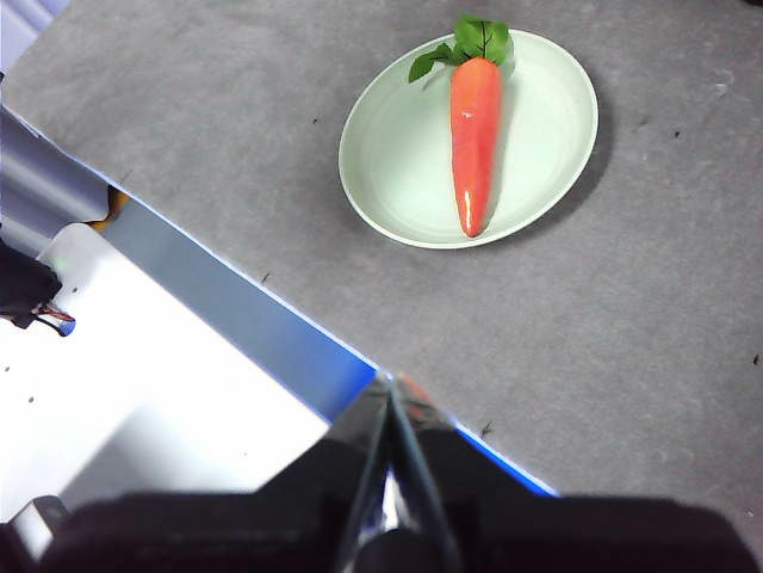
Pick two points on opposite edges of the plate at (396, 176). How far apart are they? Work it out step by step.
True size ≈ 20.0 cm
Edges: (338, 150), (596, 130)
Size in pixels = sqrt((596 - 338)^2 + (150 - 130)^2) = 259 px
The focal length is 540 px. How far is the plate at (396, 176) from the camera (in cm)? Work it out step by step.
Distance = focal length * true size / size in pixels = 540 * 20.0 / 259 = 41.7 cm
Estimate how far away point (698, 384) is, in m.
0.317
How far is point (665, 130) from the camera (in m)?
0.382
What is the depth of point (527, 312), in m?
0.366
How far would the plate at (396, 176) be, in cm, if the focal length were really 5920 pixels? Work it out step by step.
Distance = focal length * true size / size in pixels = 5920 * 20.0 / 259 = 457.1 cm
